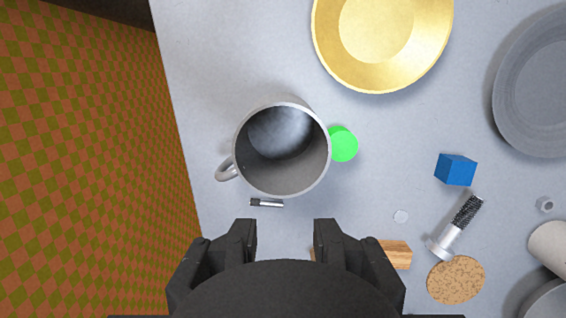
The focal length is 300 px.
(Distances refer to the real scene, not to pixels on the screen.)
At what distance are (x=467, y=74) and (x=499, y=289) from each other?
0.334m

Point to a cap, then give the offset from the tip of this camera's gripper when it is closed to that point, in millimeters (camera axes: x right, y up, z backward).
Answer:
[342,143], offset (69, 55, -198)

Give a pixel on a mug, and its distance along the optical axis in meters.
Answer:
[279,147], 0.380 meters

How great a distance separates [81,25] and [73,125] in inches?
6.64

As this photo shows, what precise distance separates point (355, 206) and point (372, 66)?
184 mm

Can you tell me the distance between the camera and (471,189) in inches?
15.95

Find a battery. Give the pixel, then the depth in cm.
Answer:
(266, 202), 39.6 cm

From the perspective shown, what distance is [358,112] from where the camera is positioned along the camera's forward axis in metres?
0.372

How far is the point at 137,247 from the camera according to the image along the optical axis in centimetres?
54.6

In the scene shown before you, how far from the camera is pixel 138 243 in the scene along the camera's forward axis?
0.551 m

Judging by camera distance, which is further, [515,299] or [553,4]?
[515,299]

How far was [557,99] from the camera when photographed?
1.203ft

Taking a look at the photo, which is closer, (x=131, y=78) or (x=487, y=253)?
(x=487, y=253)

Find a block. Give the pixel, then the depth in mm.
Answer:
(455, 170), 363 mm

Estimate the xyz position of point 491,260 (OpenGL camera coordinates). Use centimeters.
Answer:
(30.8, -15.0, -43.9)

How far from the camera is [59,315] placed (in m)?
0.358

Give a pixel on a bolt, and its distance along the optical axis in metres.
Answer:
(454, 229), 0.393 metres

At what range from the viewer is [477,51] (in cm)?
35.3

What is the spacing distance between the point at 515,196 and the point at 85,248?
599 mm

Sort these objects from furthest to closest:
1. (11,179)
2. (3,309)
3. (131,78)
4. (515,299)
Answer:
(131,78) → (515,299) → (11,179) → (3,309)

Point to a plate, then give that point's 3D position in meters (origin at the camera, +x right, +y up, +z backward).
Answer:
(380, 40), at (0.113, 0.138, -0.344)

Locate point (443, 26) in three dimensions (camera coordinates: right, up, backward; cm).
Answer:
(17.5, 14.4, -32.5)

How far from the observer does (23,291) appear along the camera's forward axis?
0.315m
